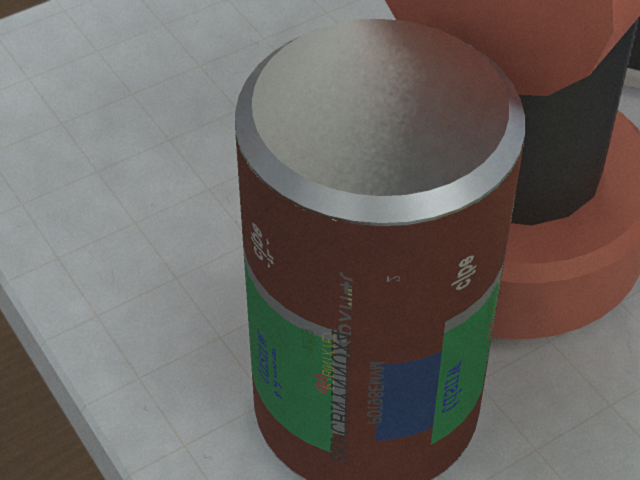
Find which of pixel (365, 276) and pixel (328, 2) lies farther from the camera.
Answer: pixel (328, 2)
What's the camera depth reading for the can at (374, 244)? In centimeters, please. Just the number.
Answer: 28.3
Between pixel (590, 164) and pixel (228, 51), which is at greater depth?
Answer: pixel (228, 51)
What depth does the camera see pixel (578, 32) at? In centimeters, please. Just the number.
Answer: 30.8
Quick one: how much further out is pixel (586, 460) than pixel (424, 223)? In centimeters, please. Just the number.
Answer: 9.7
